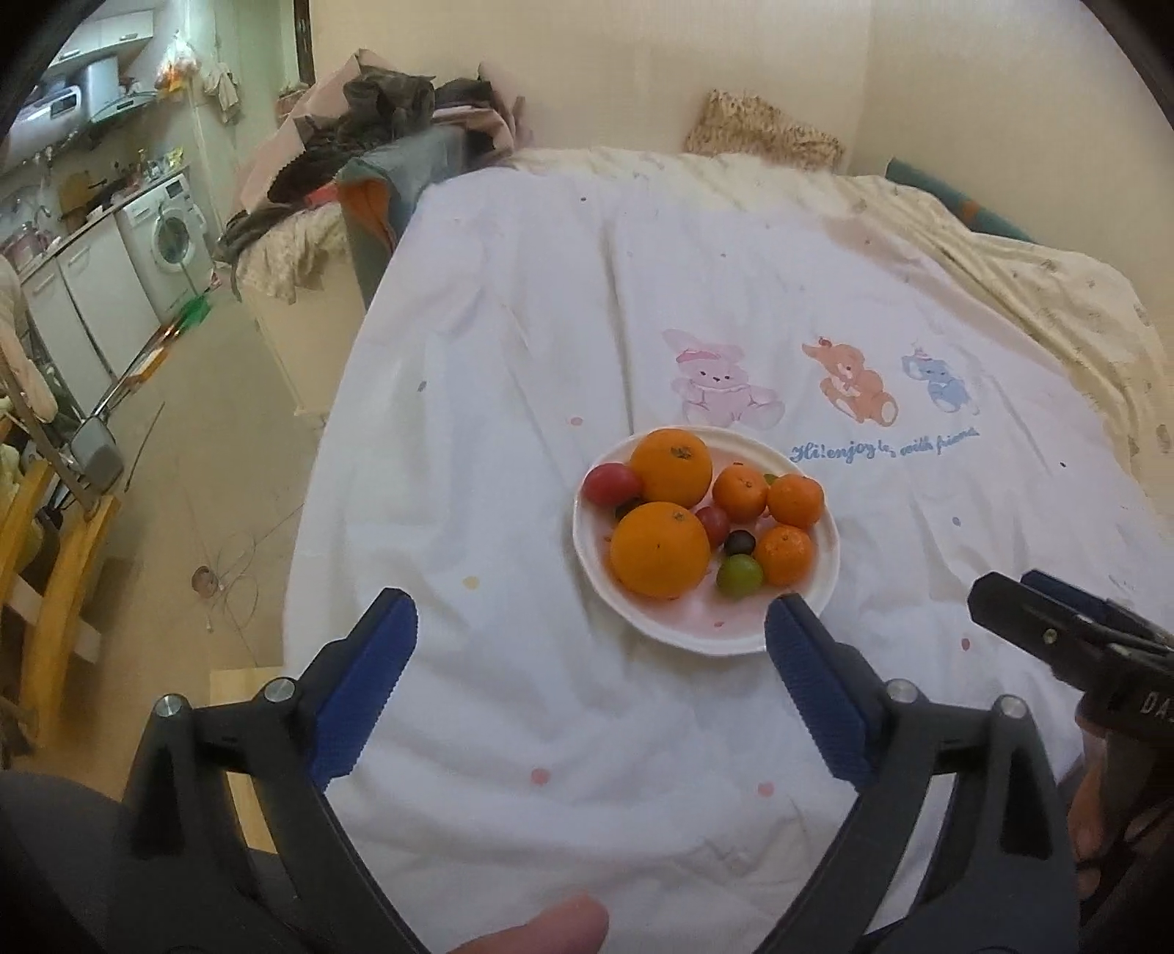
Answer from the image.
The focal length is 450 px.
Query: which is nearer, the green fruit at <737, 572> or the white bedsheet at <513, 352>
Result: The green fruit
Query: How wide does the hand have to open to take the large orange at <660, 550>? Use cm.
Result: 6.6 centimeters
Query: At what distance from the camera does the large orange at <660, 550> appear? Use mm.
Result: 265 millimeters
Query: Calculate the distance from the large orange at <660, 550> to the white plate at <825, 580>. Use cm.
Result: 12.7 centimeters
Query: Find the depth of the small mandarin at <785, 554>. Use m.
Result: 0.284 meters
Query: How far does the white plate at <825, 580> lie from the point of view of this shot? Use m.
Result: 0.279 meters
